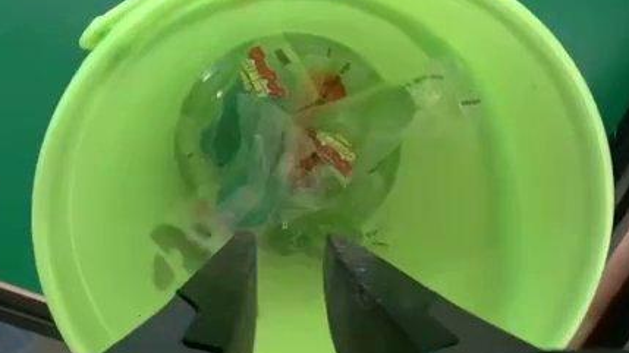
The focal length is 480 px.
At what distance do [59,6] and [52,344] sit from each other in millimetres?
178

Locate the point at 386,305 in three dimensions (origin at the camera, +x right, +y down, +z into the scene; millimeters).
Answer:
(10, 19, 72)

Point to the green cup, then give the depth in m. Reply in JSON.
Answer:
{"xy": [493, 51], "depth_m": 0.133}

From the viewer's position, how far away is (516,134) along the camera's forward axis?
0.151 metres

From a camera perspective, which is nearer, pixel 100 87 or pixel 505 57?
pixel 100 87

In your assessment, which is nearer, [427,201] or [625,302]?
[427,201]

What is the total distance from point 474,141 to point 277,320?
10.3cm

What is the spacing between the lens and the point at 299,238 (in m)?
0.226

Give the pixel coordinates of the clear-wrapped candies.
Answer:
(280, 138)

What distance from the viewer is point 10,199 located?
8.68 inches

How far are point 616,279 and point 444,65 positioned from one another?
6.90 inches

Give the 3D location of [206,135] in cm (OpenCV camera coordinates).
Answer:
(-5.0, -1.9, 21.3)

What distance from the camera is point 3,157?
21.4 centimetres

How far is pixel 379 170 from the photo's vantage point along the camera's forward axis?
22.7 cm

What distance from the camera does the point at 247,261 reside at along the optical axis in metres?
0.087

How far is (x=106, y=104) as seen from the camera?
0.117 m

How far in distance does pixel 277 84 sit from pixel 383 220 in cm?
8.5

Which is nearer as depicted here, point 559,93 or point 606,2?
point 559,93

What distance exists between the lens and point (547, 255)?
0.148 meters
